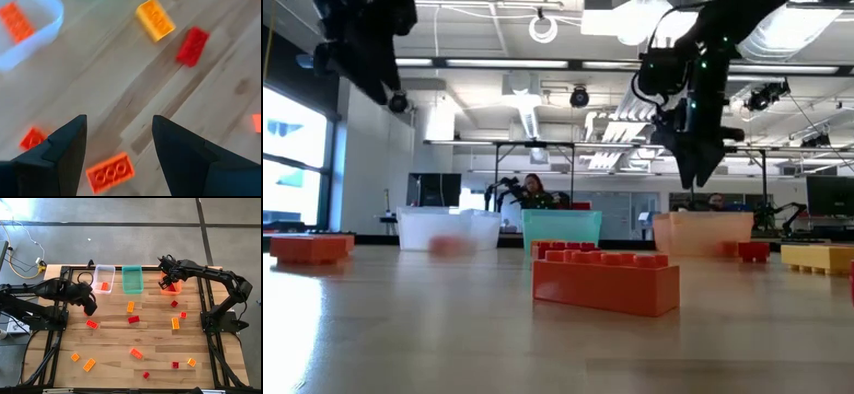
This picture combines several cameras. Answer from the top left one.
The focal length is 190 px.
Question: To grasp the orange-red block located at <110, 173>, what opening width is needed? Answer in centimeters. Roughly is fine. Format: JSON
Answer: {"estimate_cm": 4}

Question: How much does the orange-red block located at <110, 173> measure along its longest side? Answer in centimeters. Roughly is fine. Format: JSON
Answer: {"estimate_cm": 6}

